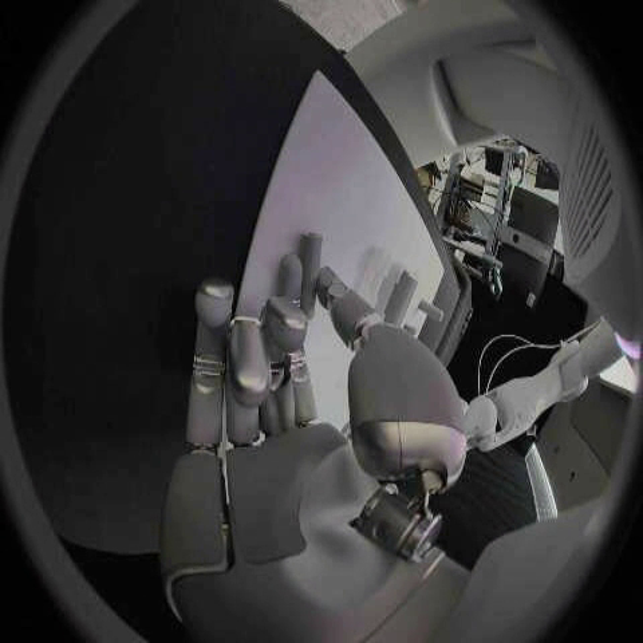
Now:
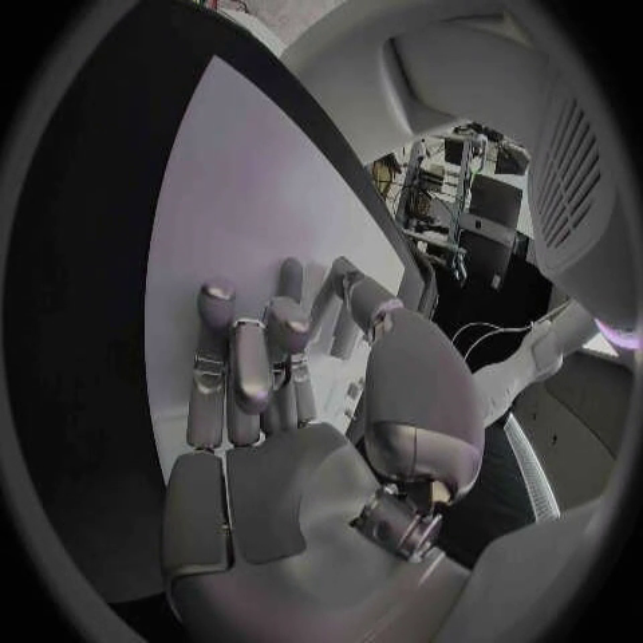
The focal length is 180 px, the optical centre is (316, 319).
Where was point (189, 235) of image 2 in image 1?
[291, 204]
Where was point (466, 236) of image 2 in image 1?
[504, 249]
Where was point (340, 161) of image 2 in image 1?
[399, 166]
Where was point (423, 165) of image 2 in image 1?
[464, 173]
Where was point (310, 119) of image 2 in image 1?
[379, 129]
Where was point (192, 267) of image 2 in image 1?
[289, 230]
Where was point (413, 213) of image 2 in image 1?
[452, 221]
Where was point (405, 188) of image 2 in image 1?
[445, 194]
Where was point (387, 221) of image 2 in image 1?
[433, 226]
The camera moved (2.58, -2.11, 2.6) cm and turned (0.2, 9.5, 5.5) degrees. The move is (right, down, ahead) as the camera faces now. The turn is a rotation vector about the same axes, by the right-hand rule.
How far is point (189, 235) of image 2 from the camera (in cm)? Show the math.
Match in image 1: (291, 204)
Lens distortion: too large to triangulate
Depth ≈ 7.4 cm
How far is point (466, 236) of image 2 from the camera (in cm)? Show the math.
Match in image 1: (504, 249)
Lens distortion: too large to triangulate
Depth ≈ 83.9 cm
